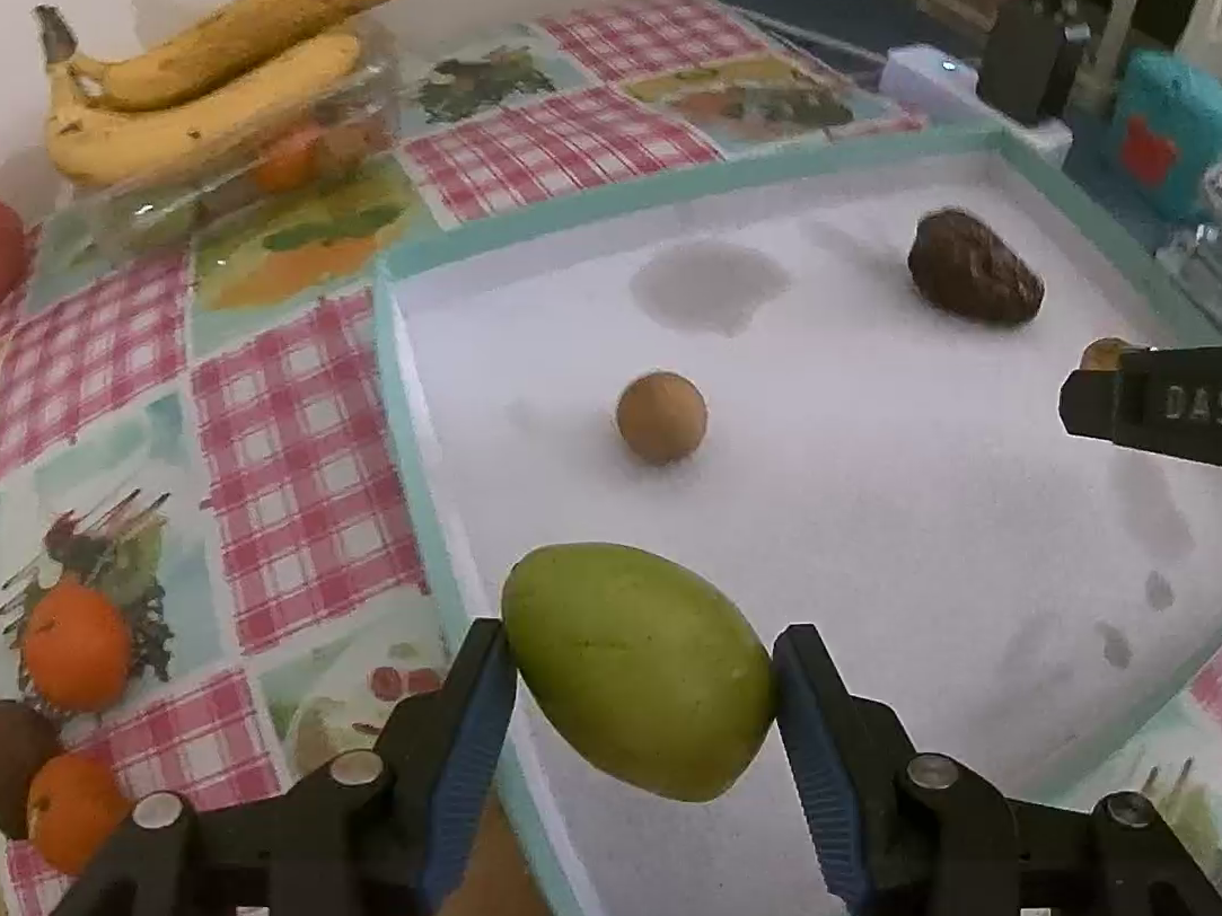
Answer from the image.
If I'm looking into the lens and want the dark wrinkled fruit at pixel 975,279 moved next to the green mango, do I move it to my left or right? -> Right.
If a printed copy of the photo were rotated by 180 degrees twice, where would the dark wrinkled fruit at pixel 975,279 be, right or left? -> Right.
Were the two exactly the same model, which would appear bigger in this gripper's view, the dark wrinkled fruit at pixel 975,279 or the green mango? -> The green mango.
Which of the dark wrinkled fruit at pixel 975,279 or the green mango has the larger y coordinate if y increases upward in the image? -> The dark wrinkled fruit.
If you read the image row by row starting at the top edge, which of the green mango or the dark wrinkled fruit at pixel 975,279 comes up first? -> The dark wrinkled fruit.
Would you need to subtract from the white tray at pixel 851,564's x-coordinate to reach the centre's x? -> Yes.
